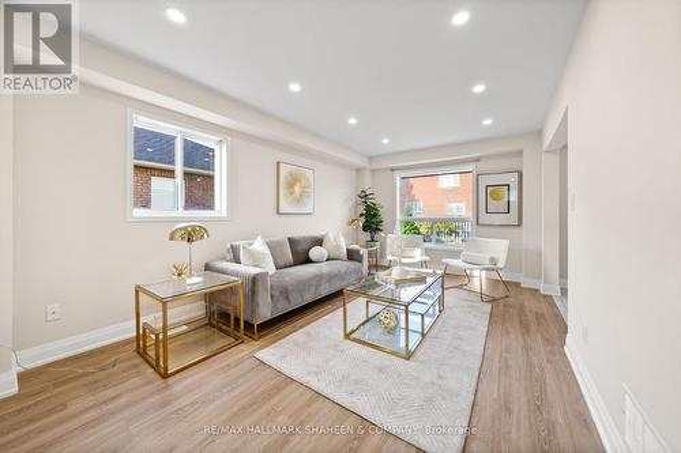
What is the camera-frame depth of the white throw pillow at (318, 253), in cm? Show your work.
Edge pixels: (308, 254), (328, 254)
Real size across the line of sight: about 30.4 cm
Size in pixels = 328 - 308 = 20 px
Focal length: about 250 px
Distance from the camera = focal length * real size / size in pixels = 250 * 30.4 / 20 = 380.0 cm
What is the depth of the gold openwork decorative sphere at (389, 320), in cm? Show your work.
Edge pixels: (388, 308), (388, 332)
Real size across the line of sight: about 22.9 cm
Size in pixels = 332 - 308 = 24 px
Distance from the camera = focal length * real size / size in pixels = 250 * 22.9 / 24 = 238.5 cm
